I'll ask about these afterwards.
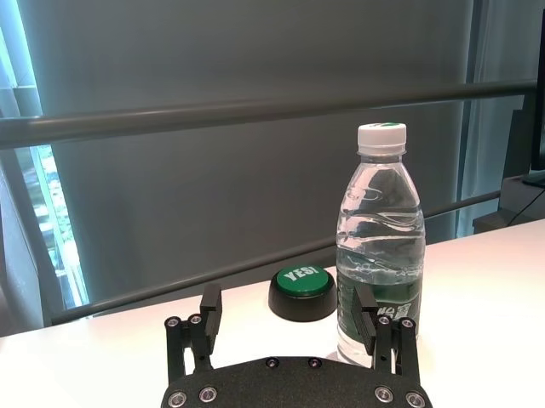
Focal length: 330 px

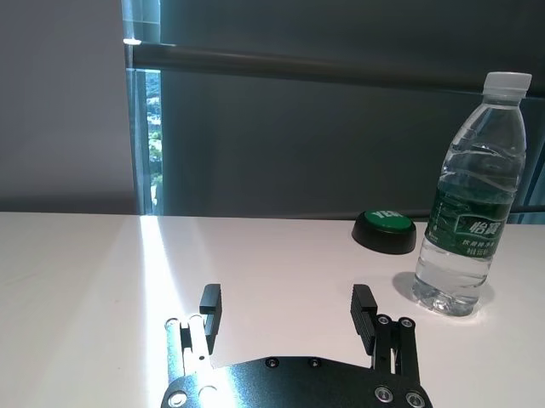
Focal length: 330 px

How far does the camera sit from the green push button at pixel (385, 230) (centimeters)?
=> 44.1 centimetres
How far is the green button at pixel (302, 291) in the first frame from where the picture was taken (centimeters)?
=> 38.4 centimetres
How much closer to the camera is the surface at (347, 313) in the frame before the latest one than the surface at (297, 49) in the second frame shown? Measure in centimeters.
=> 64.1 centimetres
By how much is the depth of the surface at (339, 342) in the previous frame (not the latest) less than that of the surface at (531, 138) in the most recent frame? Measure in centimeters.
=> 91.2 centimetres
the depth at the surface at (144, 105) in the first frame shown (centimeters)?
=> 79.8 centimetres
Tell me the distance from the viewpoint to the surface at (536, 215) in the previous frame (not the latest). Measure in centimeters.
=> 99.2 centimetres
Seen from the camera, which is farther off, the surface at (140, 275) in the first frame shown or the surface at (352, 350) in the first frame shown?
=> The surface at (140, 275) in the first frame shown
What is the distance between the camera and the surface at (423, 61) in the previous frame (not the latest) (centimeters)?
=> 110.1 centimetres
